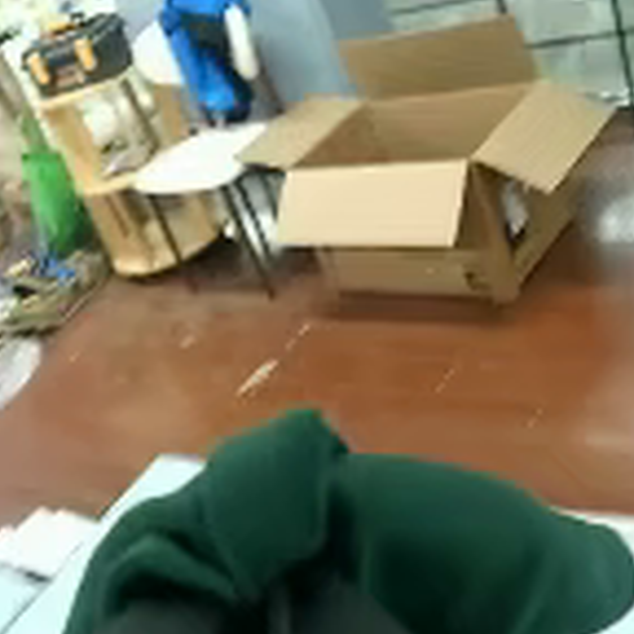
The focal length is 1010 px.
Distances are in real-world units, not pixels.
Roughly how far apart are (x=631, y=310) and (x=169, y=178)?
4.492 feet

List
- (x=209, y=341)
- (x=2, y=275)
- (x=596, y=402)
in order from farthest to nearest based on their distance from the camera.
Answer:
(x=2, y=275)
(x=209, y=341)
(x=596, y=402)

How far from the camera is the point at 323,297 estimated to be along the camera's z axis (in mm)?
2814

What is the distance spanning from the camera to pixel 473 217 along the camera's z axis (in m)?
2.394

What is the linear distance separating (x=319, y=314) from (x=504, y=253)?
55.9cm

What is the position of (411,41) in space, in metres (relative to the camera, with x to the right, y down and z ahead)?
(0.234, -0.688, 2.592)

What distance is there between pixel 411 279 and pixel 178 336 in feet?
2.390

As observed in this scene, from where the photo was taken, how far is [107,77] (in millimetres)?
3167

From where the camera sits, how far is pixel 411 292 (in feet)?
8.688

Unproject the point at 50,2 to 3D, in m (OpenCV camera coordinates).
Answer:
(-0.976, -1.154, 3.701)

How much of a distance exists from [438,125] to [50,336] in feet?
4.597

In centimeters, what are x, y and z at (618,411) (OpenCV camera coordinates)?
(60.0, 19.1, 206.3)

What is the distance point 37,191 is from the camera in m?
3.614

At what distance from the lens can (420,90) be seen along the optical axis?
2.673 meters

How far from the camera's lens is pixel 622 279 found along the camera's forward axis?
2.412 metres

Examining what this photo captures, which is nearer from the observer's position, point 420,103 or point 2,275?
point 420,103

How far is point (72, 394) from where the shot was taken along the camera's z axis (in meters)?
2.856

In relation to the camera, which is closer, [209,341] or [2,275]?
[209,341]

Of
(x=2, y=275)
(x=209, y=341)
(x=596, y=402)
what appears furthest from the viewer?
(x=2, y=275)

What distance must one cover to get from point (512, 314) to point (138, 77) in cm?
146.2

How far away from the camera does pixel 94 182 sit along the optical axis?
330.0 centimetres

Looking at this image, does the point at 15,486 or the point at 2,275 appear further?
the point at 2,275

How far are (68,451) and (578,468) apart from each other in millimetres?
1335
